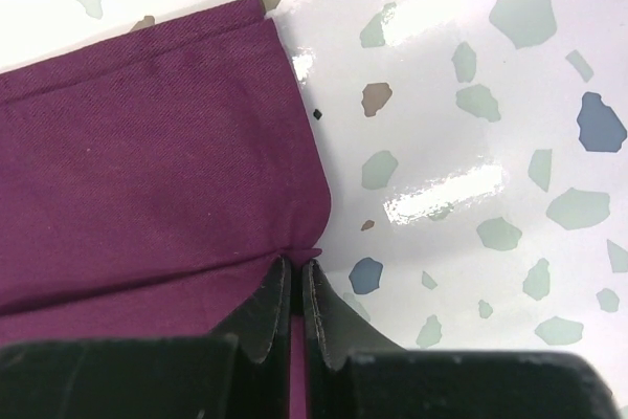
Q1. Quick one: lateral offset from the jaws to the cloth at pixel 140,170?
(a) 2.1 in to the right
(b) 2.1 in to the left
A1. b

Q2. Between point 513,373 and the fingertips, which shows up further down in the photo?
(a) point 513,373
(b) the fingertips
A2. a

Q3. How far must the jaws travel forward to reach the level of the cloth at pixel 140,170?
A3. 0.8 in

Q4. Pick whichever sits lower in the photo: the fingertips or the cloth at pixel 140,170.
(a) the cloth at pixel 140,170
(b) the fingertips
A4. b

